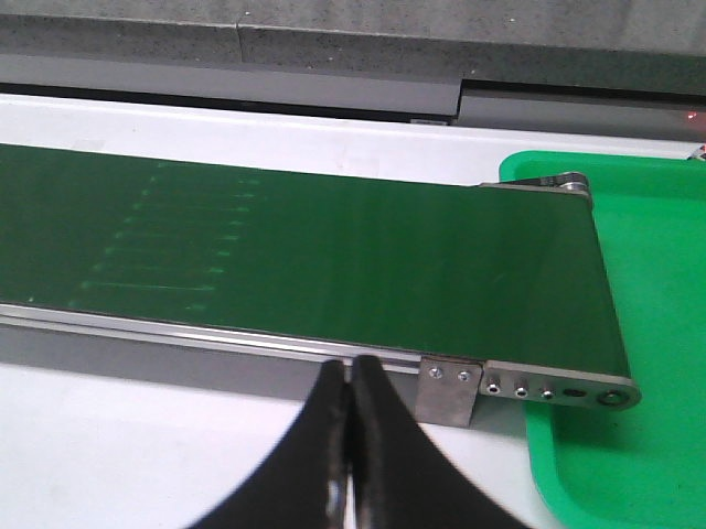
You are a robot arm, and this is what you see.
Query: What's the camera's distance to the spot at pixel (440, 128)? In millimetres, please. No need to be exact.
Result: About 564 millimetres
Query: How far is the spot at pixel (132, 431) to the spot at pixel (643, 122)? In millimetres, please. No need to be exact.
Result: About 531 millimetres
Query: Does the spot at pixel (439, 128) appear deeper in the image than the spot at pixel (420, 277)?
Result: Yes
